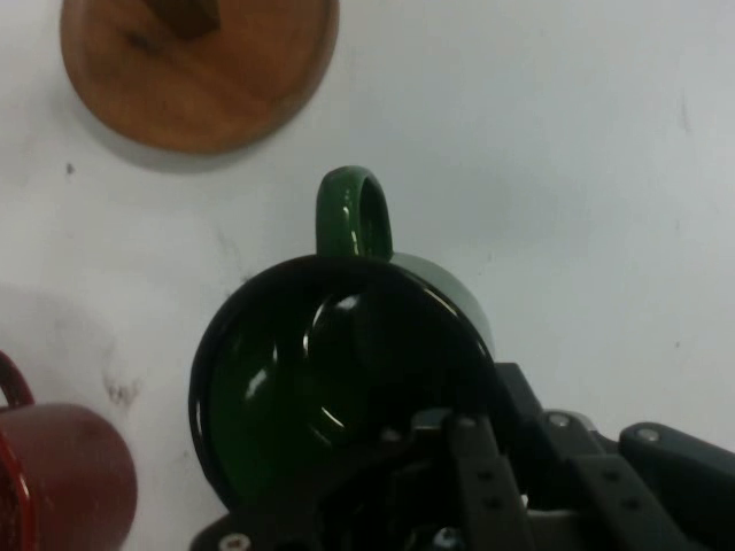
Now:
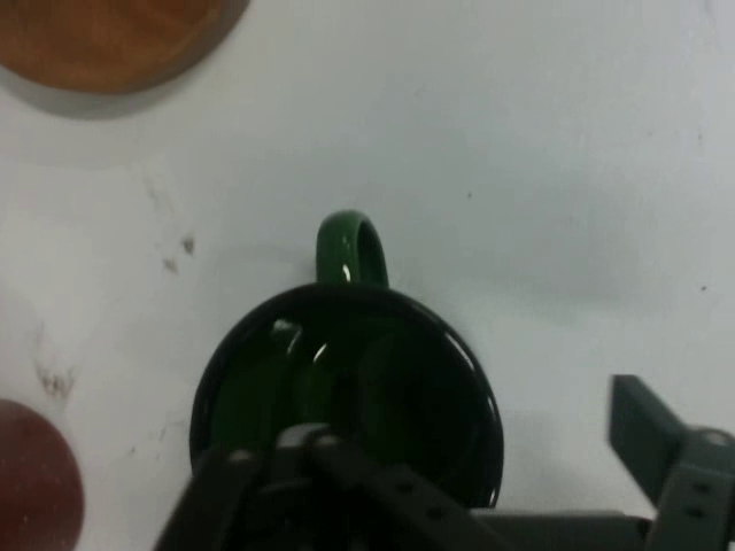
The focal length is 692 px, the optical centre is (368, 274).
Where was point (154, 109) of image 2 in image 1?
[229, 169]
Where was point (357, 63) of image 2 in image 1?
[401, 147]
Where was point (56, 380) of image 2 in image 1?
[121, 390]
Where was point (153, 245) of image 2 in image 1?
[218, 280]
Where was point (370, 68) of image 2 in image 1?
[411, 152]
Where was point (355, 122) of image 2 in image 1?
[396, 193]
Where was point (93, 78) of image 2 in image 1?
[183, 141]
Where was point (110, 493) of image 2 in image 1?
[161, 491]
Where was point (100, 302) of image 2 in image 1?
[167, 326]
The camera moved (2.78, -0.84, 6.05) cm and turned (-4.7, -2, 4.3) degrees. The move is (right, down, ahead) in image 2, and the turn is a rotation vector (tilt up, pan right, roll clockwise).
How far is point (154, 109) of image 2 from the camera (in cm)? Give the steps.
In image 1: (229, 169)
Lens distortion: small
With the camera's turn undone = (229, 169) rotated by (4.7, 2, -4.3) degrees = (242, 121)
Parallax in x = 242 - 154 = 88 px
Pixels from centre = 242 - 368 = -126 px
Depth = (focal length * move right - pixels from centre * move ahead) / parallax = (692 * 2.78 - (-126) * 6.05) / 88 = (1923.76 - (-762.3)) / 88 = 2686.06 / 88 = 30.5 cm
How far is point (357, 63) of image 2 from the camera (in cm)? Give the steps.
In image 1: (401, 147)
Lens distortion: small
With the camera's turn undone = (401, 147) rotated by (4.7, 2, -4.3) degrees = (414, 84)
Parallax in x = 414 - 357 = 57 px
Pixels from centre = 414 - 368 = 46 px
Depth = (focal length * move right - pixels from centre * move ahead) / parallax = (692 * 2.78 - 46 * 6.05) / 57 = (1923.76 - 278.3) / 57 = 1645.46 / 57 = 28.9 cm
